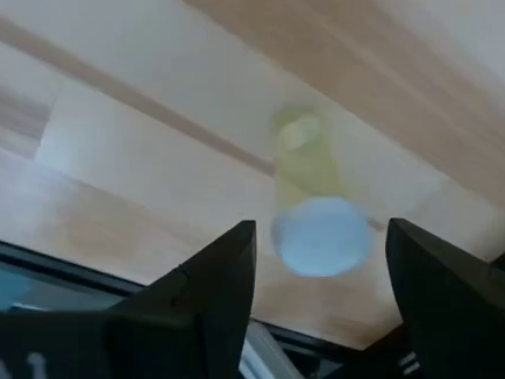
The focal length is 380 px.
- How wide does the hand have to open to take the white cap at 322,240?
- 2.5 cm.
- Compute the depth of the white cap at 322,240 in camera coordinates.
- 9.7 cm.
